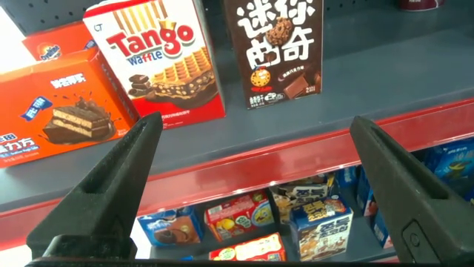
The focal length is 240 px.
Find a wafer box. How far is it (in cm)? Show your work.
Position in the image: (149, 33)
Edges: (113, 70), (211, 48)
Size in the image = sqrt((211 - 113)^2 + (70 - 48)^2) = 100 px
Physical size ≈ 9.3 cm
Distance = focal length * physical size / size in the image = 240 * 9.3 / 100 = 22.3 cm
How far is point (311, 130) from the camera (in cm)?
23.8
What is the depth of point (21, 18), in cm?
40.6
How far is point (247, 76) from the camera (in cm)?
25.3
